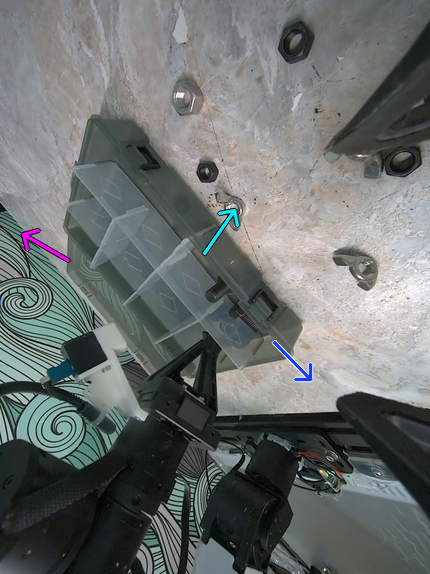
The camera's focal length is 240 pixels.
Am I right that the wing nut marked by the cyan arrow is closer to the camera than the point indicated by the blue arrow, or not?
Yes.
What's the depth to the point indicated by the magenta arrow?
25.1 in.
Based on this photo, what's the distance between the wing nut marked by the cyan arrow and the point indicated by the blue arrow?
8.8 in.
